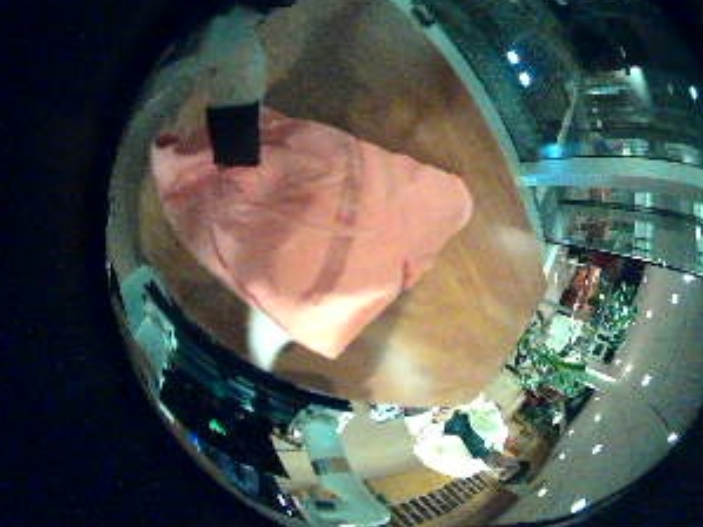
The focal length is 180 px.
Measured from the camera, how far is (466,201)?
0.20m

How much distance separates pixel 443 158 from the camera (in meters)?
0.22

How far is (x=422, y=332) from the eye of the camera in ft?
1.04

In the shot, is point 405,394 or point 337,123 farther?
point 405,394

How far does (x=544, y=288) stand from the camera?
16.63 inches

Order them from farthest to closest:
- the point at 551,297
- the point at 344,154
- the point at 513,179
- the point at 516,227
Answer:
1. the point at 551,297
2. the point at 516,227
3. the point at 513,179
4. the point at 344,154

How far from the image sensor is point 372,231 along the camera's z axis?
0.21 m

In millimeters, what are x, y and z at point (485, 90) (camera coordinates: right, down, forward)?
(521, -789, 390)

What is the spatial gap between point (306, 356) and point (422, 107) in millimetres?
429

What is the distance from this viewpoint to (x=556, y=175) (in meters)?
0.32

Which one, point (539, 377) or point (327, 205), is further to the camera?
point (539, 377)

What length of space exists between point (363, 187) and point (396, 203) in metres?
0.04

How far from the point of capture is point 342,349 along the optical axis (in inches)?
10.01

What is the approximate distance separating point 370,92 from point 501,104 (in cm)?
85.1

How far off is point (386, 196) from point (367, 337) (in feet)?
0.74

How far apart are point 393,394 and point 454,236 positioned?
37.4 cm

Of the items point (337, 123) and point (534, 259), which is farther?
point (534, 259)

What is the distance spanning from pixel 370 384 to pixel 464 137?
506mm

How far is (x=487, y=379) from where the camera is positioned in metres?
0.48

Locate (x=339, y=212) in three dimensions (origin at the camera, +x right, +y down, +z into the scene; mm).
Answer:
(-15, -56, 203)

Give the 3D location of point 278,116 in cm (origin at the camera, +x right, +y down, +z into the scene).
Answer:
(-10.2, -15.8, 16.7)

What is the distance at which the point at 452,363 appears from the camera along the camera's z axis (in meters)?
0.38

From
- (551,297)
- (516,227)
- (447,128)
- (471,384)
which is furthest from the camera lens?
(551,297)
